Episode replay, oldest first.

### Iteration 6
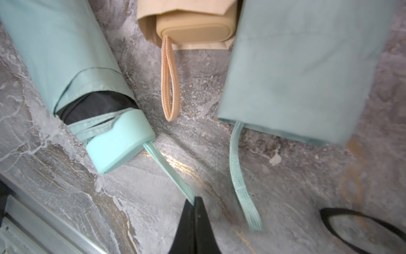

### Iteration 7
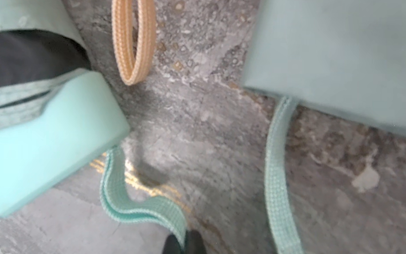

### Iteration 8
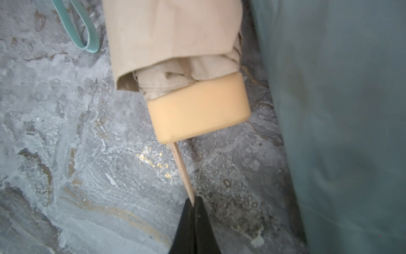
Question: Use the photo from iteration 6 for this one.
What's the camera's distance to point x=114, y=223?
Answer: 13.7 cm.

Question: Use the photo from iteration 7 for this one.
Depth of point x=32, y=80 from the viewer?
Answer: 8.5 cm.

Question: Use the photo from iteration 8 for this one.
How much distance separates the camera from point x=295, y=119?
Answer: 6.3 cm.

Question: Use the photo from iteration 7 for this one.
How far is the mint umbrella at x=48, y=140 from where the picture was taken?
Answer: 8.8 cm.

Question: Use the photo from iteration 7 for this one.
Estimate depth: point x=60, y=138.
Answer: 8.9 cm.

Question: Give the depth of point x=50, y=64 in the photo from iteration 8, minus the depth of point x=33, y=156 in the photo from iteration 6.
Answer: -4.0 cm.

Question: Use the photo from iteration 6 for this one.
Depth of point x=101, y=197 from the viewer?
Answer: 13.9 cm.

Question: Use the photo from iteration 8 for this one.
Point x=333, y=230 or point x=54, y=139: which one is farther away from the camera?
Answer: Point x=54, y=139.

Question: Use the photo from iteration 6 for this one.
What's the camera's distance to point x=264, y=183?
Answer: 10.5 cm.

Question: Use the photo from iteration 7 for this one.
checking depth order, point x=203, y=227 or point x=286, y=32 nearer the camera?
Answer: Point x=286, y=32.

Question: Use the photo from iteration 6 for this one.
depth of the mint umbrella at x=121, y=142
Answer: 9.4 cm.

